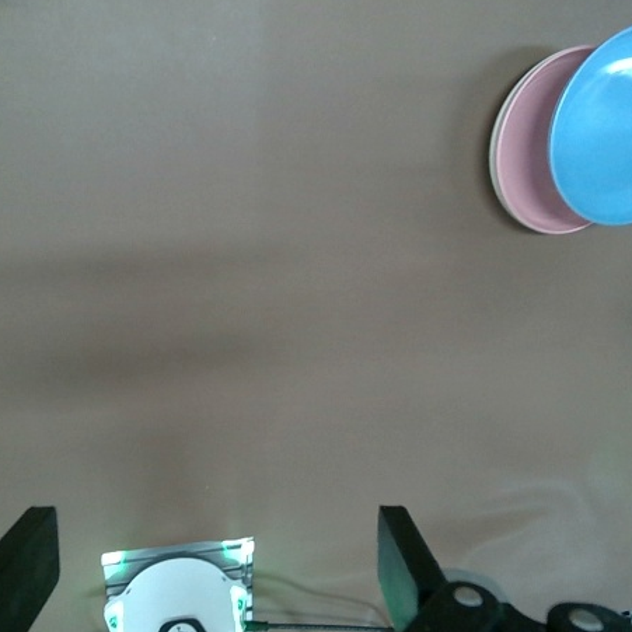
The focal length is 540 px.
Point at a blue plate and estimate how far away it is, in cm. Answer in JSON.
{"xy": [624, 124], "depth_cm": 59.7}
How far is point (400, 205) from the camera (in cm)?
60.5
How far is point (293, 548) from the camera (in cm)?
73.8
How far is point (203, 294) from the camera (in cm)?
59.4
